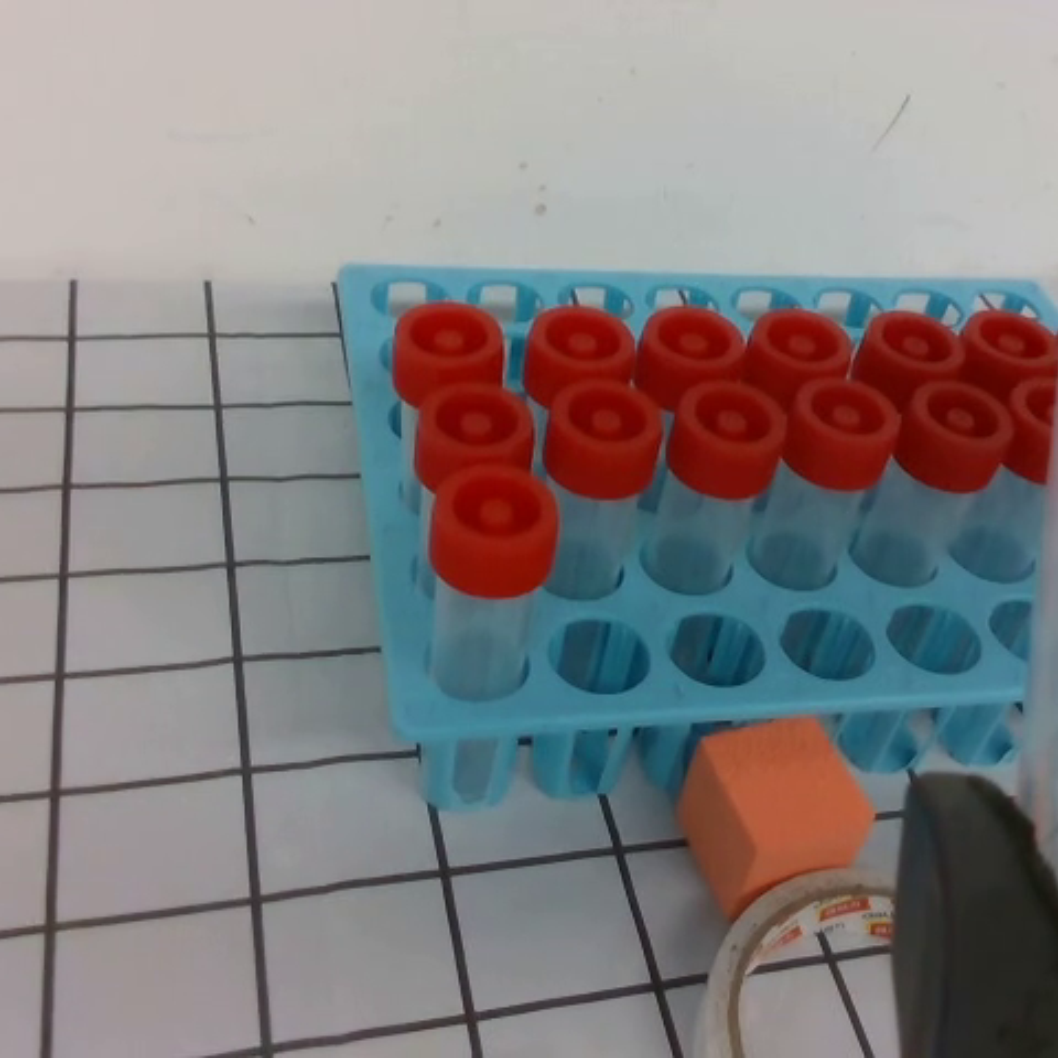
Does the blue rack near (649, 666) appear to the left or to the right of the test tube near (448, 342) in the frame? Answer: right
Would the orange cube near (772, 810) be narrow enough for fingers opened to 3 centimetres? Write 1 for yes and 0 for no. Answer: 0
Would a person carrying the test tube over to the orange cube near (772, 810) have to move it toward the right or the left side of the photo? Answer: right
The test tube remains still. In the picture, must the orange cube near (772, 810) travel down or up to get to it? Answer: up
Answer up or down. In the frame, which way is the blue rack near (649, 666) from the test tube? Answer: down
